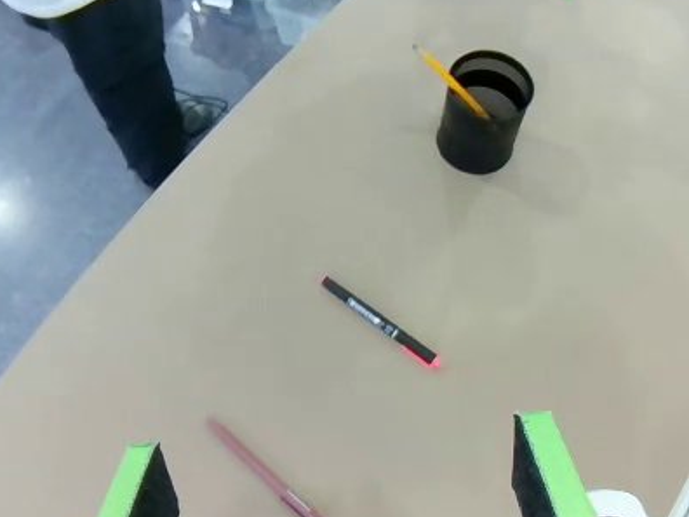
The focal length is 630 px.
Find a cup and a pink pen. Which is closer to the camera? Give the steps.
Cup: pixel (474, 143), depth: about 59.5 cm
Pink pen: pixel (284, 491), depth: about 52.2 cm
Comparison: 52.2 < 59.5
Closer: pink pen
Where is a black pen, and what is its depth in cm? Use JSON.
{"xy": [411, 347], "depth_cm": 56.5}
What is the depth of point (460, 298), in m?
0.59
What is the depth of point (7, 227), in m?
1.72
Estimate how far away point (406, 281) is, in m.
0.60
